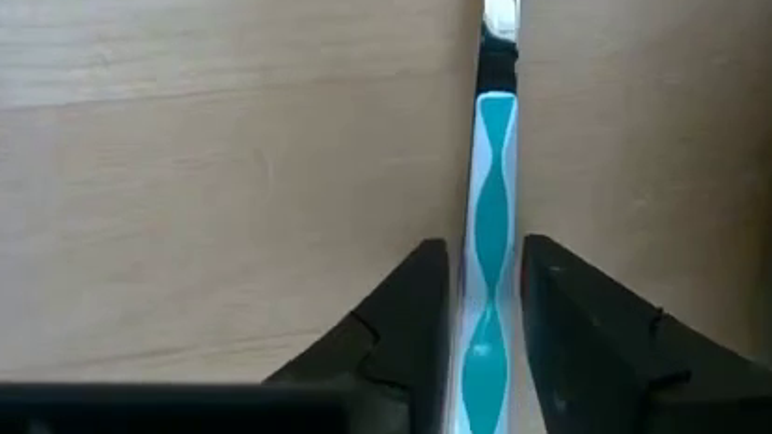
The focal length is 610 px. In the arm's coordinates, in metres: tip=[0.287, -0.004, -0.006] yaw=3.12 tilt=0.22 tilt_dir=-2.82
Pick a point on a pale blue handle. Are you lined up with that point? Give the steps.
Pale blue handle: at (487, 278)
Going straight down, the gripper lands at: (468, 260)
Offset right in the image ≈ 0.001 m
Offset up in the image ≈ 0.000 m
Image right, in the arm's axes = (cos(yaw), sin(yaw)) = (cos(3.12), sin(3.12)) = (-1.000, 0.022)
Image up, in the arm's axes = (-sin(yaw), cos(yaw)) = (-0.022, -1.000)
Move = offset right · image right + offset up · image up = 0.001 · (-1.000, 0.022) + 0.000 · (-0.022, -1.000) = (-0.001, 0.000) m
New position = tip + move = (0.287, -0.004) + (-0.001, 0.000) = (0.286, -0.004) m
Distance to move = √((-0.001)² + 0.000²) = 0.001 m
Lined up (within 0.02 m)? 0.001 < 0.02, so yes
